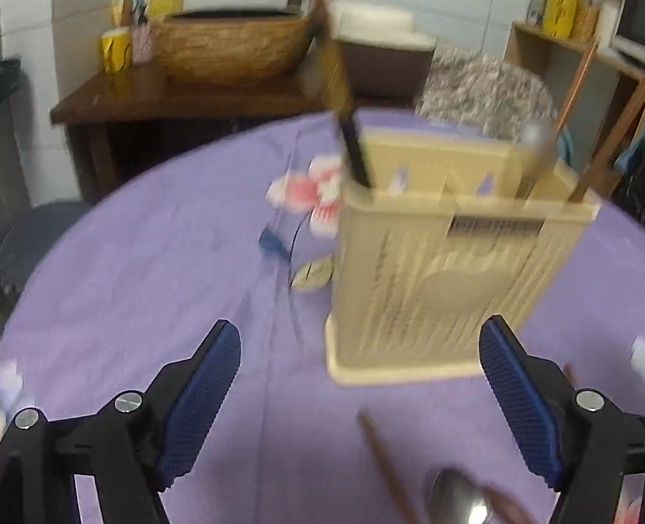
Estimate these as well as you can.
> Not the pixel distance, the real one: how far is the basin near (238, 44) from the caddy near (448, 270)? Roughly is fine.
0.66 metres
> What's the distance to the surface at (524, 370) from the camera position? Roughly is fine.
0.08 metres
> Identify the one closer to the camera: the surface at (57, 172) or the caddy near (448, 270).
The caddy near (448, 270)
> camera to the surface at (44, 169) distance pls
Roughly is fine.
0.78 metres
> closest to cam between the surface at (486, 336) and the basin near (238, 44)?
The surface at (486, 336)
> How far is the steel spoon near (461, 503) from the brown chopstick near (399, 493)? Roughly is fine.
0.04 metres
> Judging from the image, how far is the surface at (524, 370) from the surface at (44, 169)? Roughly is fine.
1.05 metres
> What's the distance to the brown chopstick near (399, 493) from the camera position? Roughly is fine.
0.21 metres
